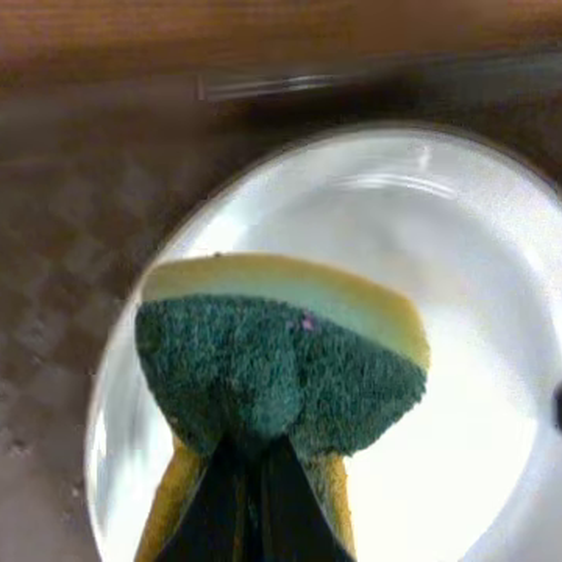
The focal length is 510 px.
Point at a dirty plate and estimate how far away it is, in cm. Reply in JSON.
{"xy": [401, 203], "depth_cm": 17.3}
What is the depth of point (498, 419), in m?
0.197
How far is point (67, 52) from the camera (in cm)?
14.7
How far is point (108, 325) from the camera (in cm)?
15.8
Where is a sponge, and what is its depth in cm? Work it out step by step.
Pixel: (283, 345)
Endpoints: (162, 407), (413, 405)
Size in pixels = √((413 − 162)² + (407 − 405)²) = 251 px
Actual size ≈ 4.5 cm
Distance from the camera = focal length × actual size ÷ size in pixels = 510 × 4.5 ÷ 251 = 9.1 cm
